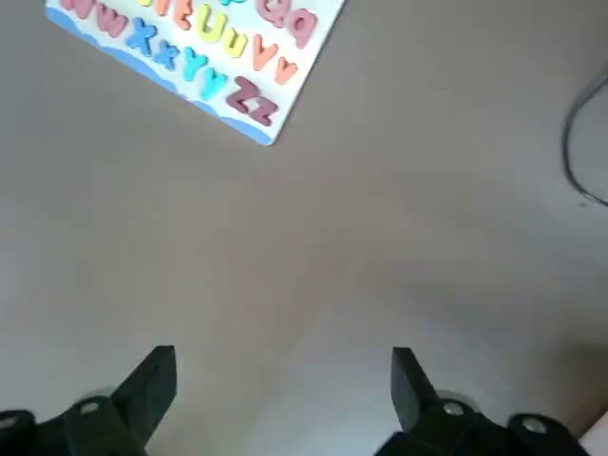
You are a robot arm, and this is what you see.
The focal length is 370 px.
estimated depth of the alphabet puzzle board near (199, 47) (meters) ... 0.389
the spot at (420, 439) depth (from camera) (meters) ... 0.080
distance between the alphabet puzzle board near (199, 47) and the spot at (85, 329) (meters) ... 0.424
